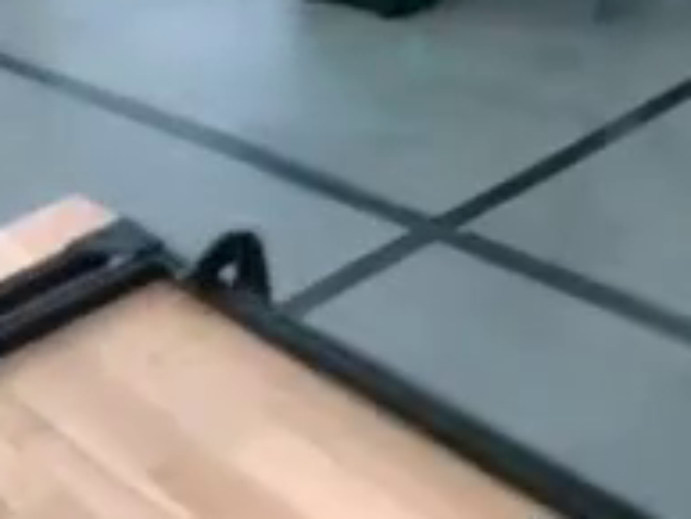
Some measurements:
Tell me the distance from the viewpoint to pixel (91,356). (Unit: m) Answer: Around 0.853m.
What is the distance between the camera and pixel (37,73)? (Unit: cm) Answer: Around 387.4cm.
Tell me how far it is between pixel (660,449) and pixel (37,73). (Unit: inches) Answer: Around 101.9in.
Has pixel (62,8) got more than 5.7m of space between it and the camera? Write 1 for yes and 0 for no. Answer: 0
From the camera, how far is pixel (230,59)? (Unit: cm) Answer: Around 379.7cm.
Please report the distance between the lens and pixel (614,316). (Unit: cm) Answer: Around 237.9cm.
